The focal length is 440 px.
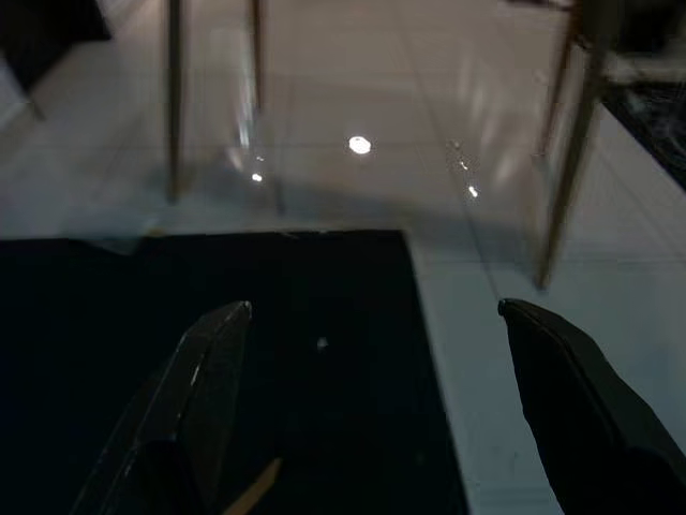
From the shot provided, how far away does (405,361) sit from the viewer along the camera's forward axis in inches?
34.46

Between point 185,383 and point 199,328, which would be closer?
point 185,383

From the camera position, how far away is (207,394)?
0.254ft

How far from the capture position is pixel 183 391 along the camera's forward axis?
0.238 ft

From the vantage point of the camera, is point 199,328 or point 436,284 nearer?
point 199,328

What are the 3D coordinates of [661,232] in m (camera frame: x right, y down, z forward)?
(0.852, -0.054, 1.159)

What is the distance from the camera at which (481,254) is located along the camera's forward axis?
108.4cm

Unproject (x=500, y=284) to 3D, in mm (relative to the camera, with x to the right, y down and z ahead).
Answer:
(367, 76, 1018)

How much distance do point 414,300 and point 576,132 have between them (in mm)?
469

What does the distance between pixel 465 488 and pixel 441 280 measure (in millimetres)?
442

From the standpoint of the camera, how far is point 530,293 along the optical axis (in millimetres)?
1002

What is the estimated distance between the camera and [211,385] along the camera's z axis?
80 mm

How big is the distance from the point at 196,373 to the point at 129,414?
0.039 feet

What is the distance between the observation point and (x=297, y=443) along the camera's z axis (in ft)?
2.515

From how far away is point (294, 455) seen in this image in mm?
753

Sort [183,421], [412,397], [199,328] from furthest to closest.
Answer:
[412,397], [199,328], [183,421]

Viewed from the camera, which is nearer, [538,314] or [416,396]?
[538,314]

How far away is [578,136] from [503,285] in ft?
1.180

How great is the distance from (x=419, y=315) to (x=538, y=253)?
1.253ft

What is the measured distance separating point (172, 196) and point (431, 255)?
71.9 centimetres

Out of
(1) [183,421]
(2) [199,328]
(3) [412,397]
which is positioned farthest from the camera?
(3) [412,397]

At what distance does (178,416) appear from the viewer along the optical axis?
0.226 ft

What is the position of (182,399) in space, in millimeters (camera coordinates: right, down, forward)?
(-26, 24, 71)
